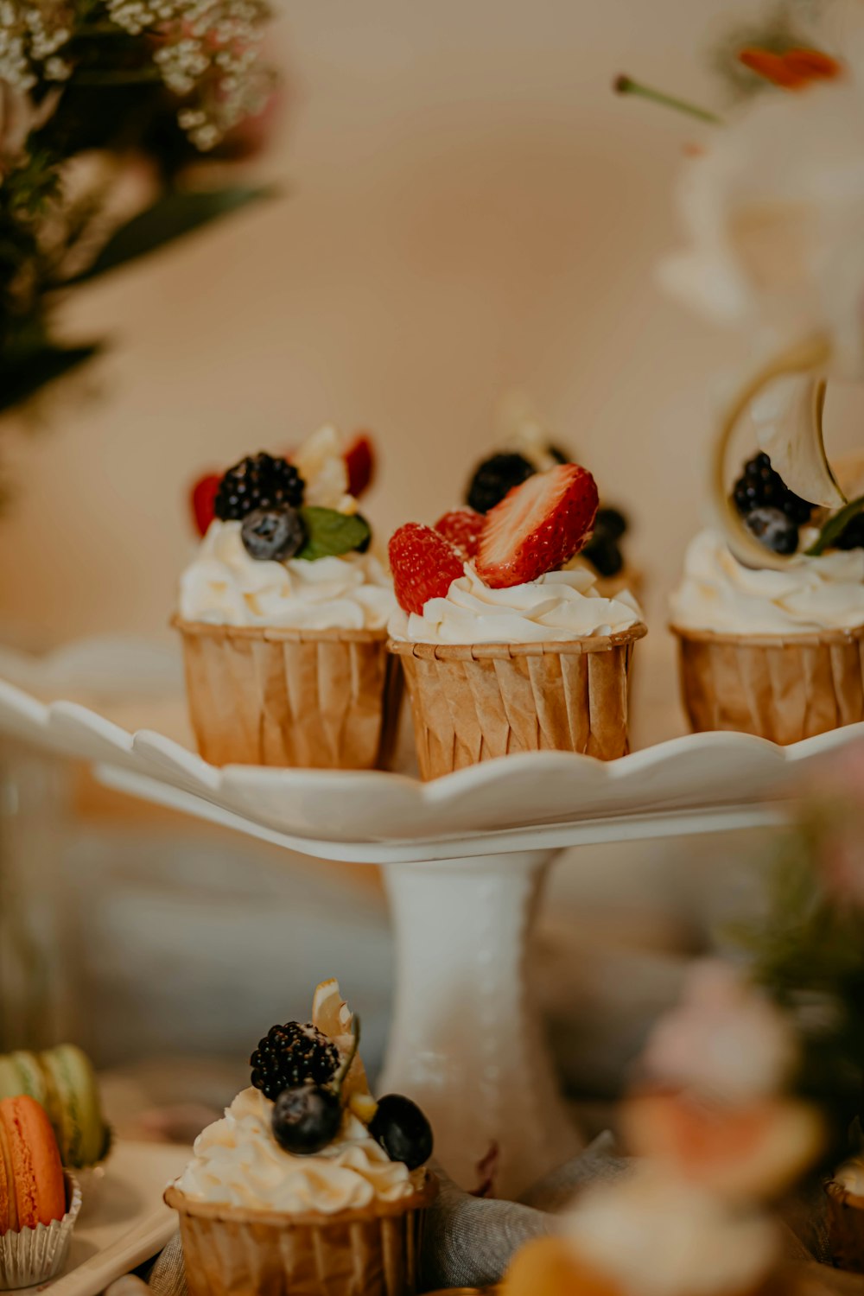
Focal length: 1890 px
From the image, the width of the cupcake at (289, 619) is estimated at six centimetres.
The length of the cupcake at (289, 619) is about nine centimetres.
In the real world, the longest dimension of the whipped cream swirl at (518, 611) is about six centimetres.
